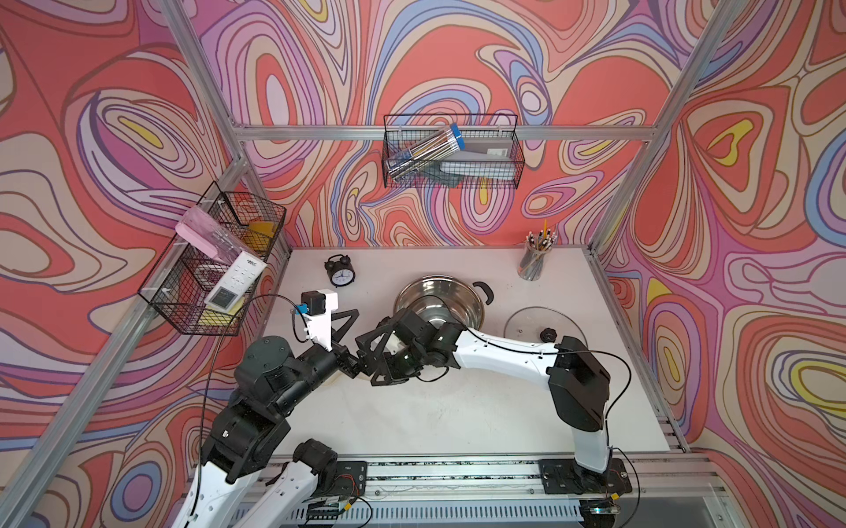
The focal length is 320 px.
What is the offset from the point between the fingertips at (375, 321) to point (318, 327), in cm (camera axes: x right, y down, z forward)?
-7.1, -0.4, -9.7
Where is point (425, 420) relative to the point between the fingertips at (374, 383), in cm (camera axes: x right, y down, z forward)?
12.4, 11.4, 5.8
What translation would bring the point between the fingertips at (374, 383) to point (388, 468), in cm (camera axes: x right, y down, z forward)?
3.5, 20.5, 0.2
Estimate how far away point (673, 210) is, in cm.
86.7
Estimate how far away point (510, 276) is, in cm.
115.5
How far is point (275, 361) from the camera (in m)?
0.411
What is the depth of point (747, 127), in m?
0.662
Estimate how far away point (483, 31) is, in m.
0.765
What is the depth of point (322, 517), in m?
0.730
